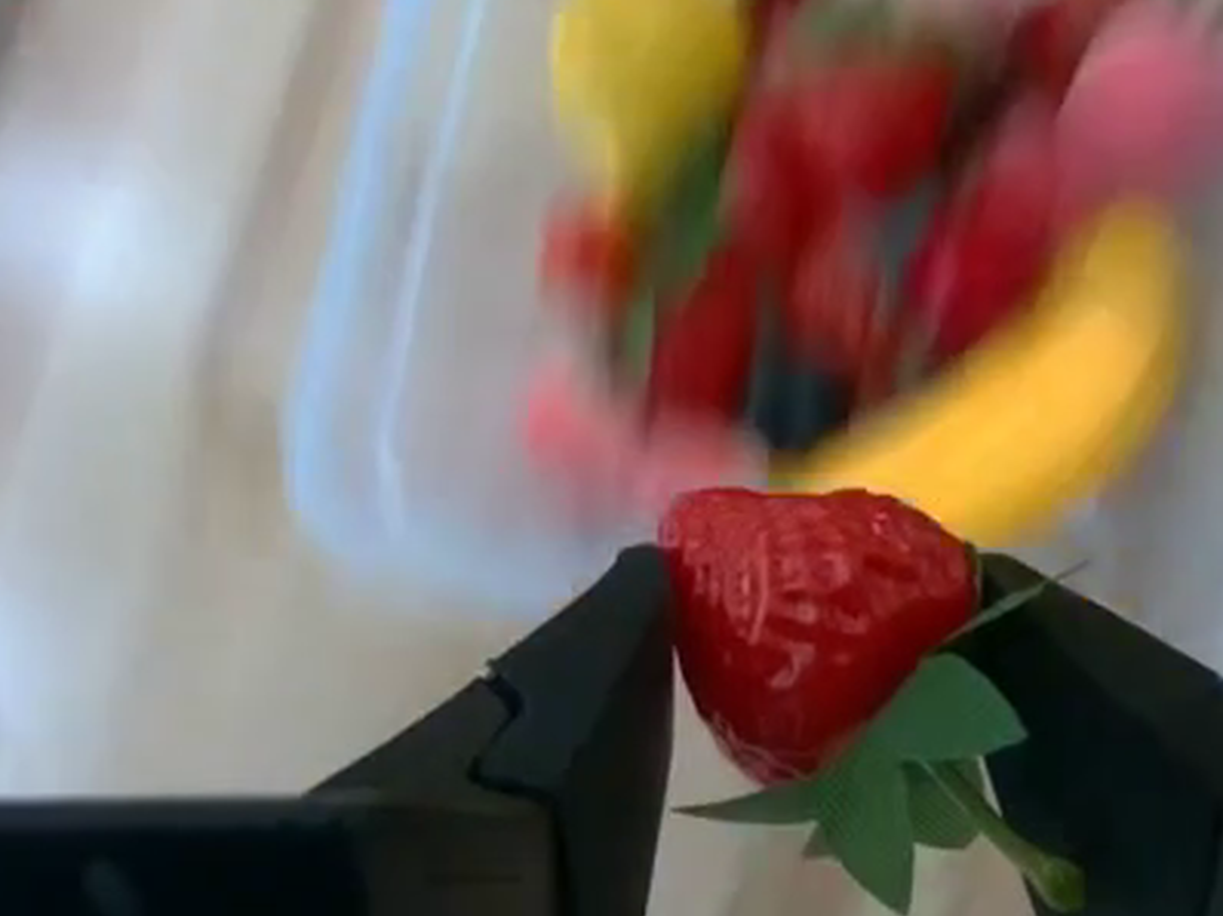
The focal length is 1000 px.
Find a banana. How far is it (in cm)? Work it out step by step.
Position in the image: (997, 447)
Opposite edges: (974, 350), (1090, 497)
Span in pixels = √((1090 - 974)² + (497 - 350)²) = 187 px
Actual span ≈ 3.7 cm
Distance = focal length × actual span / span in pixels = 1000 × 3.7 / 187 = 19.8 cm
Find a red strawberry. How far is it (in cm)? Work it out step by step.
Position in the image: (825, 585)
Opposite edges: (806, 495), (847, 740)
Span in pixels = √((847 - 806)² + (740 - 495)²) = 248 px
Actual span ≈ 2.4 cm
Distance = focal length × actual span / span in pixels = 1000 × 2.4 / 248 = 9.7 cm
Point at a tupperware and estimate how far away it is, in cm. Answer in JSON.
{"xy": [1215, 545], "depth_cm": 20.5}
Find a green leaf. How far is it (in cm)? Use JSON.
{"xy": [947, 720], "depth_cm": 8.7}
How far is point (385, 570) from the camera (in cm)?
24.0
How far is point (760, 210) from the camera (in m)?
0.204
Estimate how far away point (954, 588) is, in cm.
9.2
